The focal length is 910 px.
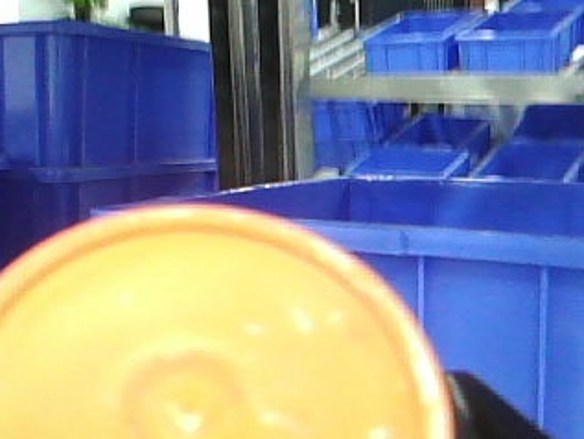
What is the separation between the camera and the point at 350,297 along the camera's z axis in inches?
3.70

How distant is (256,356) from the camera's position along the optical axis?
0.09 m

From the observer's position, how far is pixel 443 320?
0.57m

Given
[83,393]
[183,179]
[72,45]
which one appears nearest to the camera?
[83,393]

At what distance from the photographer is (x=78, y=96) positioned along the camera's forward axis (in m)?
0.98

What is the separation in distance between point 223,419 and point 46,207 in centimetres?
93.7

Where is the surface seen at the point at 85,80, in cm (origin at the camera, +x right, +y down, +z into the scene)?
(-22.7, -15.4, 98.2)

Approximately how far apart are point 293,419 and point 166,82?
3.501 ft

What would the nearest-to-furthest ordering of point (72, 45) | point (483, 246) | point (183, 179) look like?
point (483, 246), point (72, 45), point (183, 179)

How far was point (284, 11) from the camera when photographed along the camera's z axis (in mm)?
1025

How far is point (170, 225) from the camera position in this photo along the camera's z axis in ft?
0.31

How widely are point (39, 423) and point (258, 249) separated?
28 mm

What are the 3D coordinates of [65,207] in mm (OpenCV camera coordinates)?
(-254, -13, 1001)

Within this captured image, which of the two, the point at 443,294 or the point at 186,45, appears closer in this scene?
the point at 443,294

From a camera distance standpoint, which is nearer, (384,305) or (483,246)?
(384,305)

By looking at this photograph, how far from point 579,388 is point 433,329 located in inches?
3.34

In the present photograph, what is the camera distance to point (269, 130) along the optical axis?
1058mm

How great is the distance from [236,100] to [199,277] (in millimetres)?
955

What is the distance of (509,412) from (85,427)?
0.160ft

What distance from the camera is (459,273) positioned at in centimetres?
55.7

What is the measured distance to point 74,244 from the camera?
3.70 inches

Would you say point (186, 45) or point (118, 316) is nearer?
point (118, 316)

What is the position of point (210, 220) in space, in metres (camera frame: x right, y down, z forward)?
(-0.009, 0.000, 0.096)
